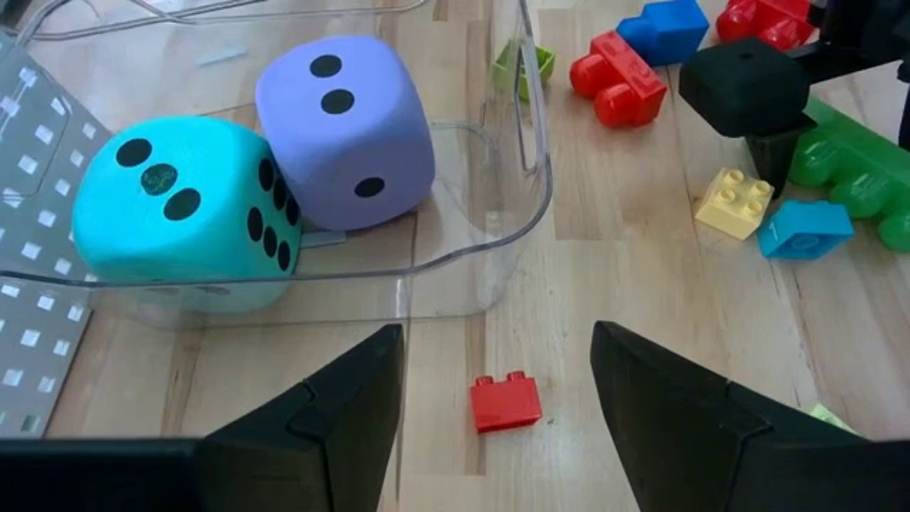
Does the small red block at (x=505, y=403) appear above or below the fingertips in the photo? below
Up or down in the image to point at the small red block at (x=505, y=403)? down
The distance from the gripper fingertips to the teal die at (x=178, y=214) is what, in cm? 17
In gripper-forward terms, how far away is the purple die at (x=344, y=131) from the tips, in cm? 14
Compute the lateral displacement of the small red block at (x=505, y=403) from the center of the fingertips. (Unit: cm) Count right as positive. 1
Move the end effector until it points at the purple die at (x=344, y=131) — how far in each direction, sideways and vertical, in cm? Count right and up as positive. -7, 4
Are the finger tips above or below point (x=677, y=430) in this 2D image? above
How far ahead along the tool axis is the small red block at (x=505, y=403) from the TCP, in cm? 8
